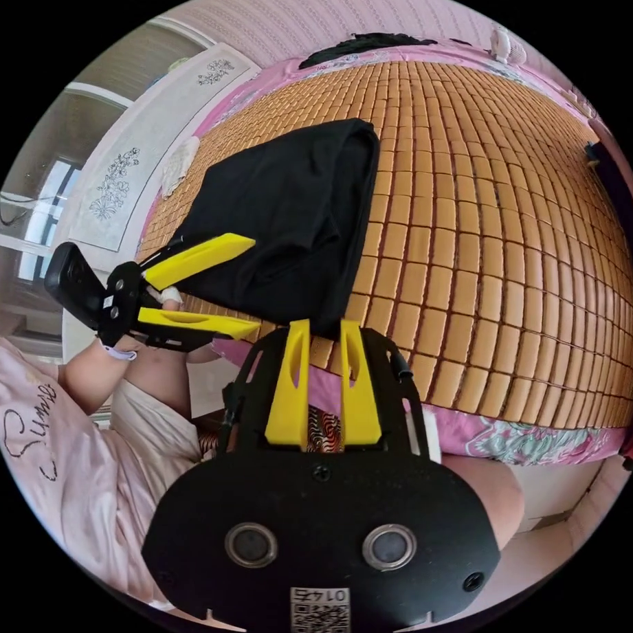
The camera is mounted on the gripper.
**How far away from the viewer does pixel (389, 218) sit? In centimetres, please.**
19.7 cm

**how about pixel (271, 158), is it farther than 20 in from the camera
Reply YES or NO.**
NO

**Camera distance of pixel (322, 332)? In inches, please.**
8.0 in

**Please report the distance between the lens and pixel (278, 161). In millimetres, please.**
271 mm

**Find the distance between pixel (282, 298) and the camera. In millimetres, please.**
232 mm

